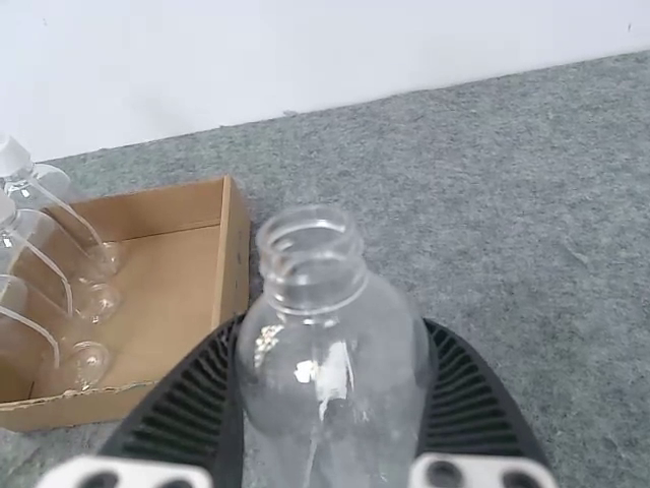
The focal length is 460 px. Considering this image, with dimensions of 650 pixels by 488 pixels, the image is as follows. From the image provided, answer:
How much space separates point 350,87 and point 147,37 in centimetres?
18.7

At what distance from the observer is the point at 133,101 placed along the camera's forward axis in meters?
0.441

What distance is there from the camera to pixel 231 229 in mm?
322

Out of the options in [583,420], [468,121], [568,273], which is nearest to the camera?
[583,420]

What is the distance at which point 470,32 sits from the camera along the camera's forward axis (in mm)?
417

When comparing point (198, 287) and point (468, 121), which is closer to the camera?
point (198, 287)

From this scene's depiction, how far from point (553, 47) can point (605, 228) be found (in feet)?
0.665

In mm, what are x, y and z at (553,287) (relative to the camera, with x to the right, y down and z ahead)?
(151, 29, 318)

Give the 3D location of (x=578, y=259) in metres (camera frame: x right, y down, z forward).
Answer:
(0.174, 0.010, 0.329)

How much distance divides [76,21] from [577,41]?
45.0 cm

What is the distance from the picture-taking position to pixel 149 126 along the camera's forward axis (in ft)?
1.537

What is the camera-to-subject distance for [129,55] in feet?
1.332

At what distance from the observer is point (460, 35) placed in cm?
41.9

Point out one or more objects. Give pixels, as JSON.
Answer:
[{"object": "uncapped clear bottle", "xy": [310, 255]}]

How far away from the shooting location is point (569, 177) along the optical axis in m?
0.380

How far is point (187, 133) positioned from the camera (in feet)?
1.586

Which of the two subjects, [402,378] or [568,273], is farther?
[568,273]

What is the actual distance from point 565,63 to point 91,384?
19.58 inches
